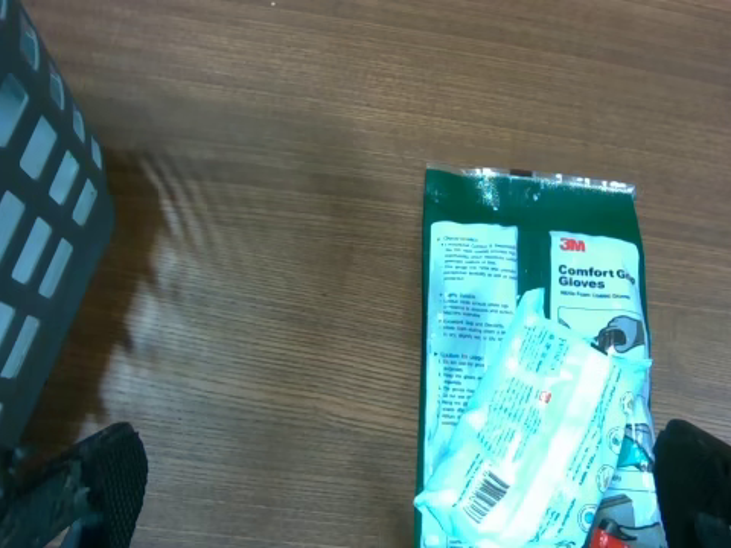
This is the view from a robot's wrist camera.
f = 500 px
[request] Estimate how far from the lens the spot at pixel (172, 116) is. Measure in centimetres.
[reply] about 32.0 cm
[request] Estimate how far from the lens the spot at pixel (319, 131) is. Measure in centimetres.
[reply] about 32.0 cm
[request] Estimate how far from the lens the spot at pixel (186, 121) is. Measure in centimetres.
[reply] about 31.9 cm
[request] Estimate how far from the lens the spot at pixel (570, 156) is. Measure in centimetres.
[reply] about 32.2 cm
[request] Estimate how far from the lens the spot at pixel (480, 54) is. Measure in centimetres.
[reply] about 34.8 cm
